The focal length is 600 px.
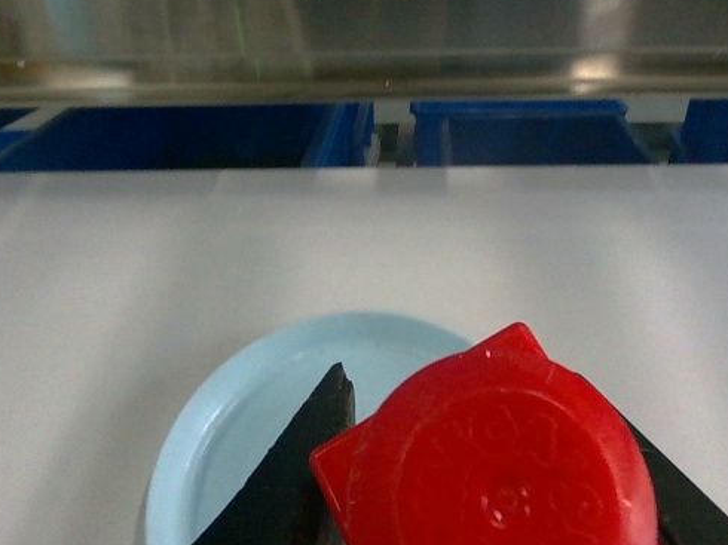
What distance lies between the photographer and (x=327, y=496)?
66mm

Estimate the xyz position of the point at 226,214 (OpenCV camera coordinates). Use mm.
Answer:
(-102, -44, 450)

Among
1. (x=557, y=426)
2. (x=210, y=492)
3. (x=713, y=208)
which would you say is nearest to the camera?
(x=557, y=426)

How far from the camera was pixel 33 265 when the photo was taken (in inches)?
16.56

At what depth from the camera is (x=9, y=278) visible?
1.353 ft

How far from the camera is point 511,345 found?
72mm

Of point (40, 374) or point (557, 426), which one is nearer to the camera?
point (557, 426)

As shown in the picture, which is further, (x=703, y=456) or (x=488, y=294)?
(x=488, y=294)

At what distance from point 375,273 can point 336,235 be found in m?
0.05

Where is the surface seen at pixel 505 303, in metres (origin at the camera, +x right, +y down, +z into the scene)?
(0.089, 0.020, 0.368)

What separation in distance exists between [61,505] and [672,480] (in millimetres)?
301

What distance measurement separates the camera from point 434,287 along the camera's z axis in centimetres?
38.1

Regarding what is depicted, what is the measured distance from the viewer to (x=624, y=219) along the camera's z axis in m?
0.42

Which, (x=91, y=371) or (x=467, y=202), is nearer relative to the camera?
(x=91, y=371)

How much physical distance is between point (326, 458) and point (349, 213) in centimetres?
38.1

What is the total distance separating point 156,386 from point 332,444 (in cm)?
29.5

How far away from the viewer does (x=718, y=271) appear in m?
0.38

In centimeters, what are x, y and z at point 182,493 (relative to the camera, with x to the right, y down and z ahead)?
(-8.3, 10.2, 28.0)

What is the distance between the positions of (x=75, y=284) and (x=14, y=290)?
39 mm

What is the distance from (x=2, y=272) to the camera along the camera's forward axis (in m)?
0.42

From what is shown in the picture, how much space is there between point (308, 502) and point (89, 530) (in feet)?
0.87

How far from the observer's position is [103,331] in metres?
0.37

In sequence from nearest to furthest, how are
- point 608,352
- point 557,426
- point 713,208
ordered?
point 557,426
point 608,352
point 713,208
